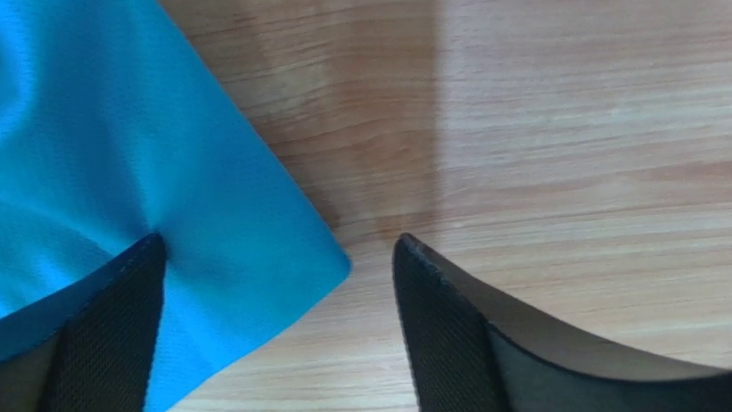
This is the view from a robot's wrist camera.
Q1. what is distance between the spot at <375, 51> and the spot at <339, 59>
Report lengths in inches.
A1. They're about 0.3in apart.

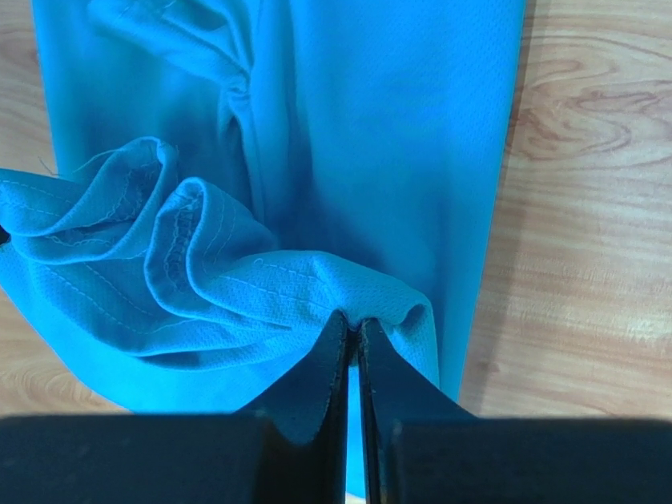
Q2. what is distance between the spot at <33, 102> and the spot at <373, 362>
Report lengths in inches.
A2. They're about 9.3in apart.

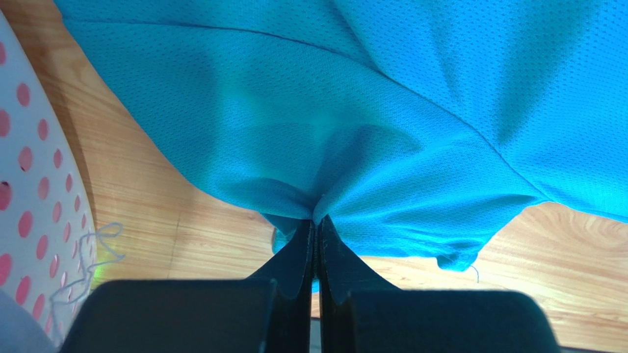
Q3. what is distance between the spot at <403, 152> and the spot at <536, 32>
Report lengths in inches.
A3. They're about 2.1in apart.

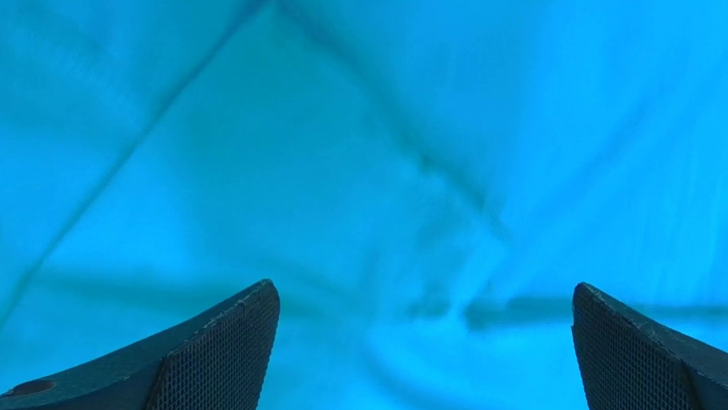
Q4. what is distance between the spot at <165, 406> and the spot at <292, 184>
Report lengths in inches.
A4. They're about 5.3in apart.

